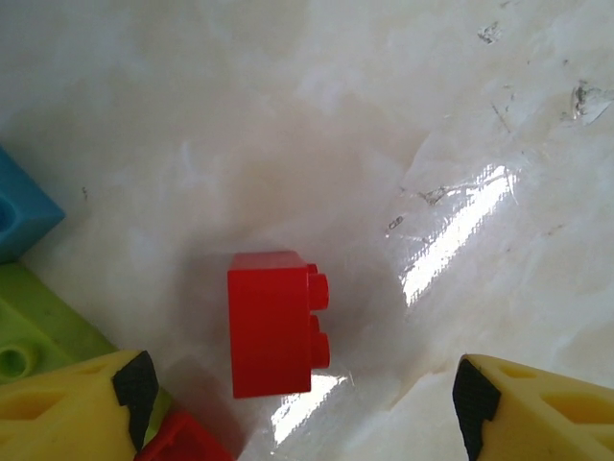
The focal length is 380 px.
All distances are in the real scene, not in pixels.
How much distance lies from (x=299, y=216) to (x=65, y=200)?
0.071 meters

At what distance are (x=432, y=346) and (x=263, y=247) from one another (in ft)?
0.219

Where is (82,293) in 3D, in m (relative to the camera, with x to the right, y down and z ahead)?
(-0.067, 0.018, 0.115)

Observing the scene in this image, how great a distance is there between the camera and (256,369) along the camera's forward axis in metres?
0.091

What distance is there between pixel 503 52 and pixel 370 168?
58 millimetres

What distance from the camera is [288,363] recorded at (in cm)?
9.2

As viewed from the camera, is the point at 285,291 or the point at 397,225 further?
the point at 397,225

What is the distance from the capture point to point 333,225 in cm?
12.1

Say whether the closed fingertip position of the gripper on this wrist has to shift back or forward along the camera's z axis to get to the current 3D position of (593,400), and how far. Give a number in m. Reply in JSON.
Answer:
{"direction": "back", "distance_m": 0.025}

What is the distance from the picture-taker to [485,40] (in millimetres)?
121

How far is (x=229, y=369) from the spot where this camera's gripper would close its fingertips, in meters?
0.038

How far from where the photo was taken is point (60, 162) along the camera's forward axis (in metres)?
0.112

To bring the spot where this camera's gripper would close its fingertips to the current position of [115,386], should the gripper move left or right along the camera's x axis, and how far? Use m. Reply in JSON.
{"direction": "left", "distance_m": 0.039}

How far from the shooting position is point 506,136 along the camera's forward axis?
0.410ft

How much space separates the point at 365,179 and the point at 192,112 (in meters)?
0.057

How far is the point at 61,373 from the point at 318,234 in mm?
76

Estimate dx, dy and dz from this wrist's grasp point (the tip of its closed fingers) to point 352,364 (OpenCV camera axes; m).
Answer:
(0.017, 0.009, 0.032)

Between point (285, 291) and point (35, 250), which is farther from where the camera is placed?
point (35, 250)

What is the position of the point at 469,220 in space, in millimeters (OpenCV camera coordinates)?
(57, -4, 126)

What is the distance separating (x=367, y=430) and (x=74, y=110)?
0.455ft

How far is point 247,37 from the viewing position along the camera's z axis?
0.114m

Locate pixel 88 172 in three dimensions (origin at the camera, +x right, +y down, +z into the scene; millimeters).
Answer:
(-64, -18, 113)

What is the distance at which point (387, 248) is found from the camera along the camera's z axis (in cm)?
12.4

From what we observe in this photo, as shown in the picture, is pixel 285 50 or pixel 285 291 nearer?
pixel 285 291

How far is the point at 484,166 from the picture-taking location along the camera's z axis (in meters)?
0.125
